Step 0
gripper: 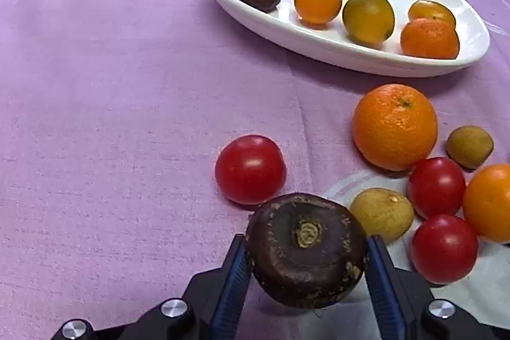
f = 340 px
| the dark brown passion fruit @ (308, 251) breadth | 41 millimeters |
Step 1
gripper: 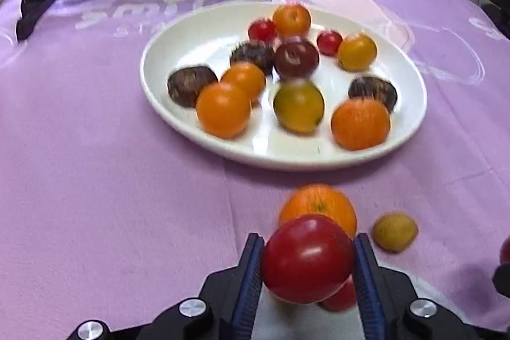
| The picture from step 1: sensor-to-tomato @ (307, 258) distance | 104 millimeters |
